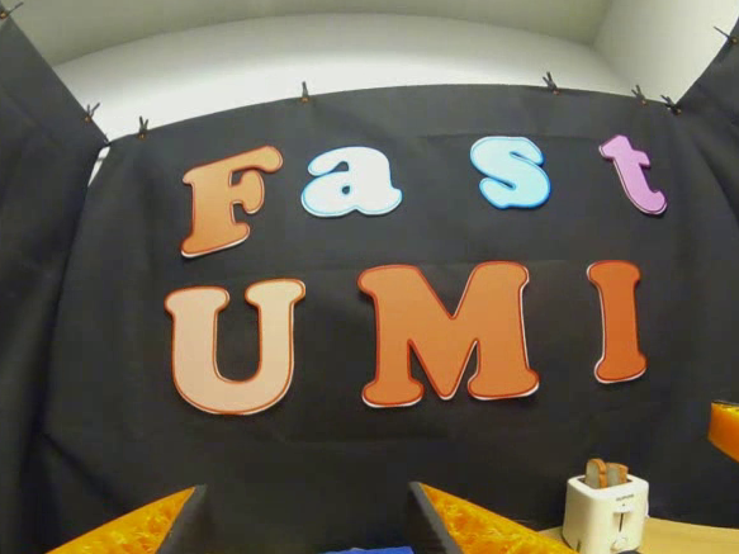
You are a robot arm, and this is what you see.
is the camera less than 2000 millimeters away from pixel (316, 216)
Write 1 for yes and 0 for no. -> 1
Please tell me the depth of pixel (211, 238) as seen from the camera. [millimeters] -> Around 885 millimeters.
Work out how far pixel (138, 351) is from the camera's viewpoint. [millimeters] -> Looks like 747 millimeters.
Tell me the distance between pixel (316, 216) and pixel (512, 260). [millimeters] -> approx 444 millimeters
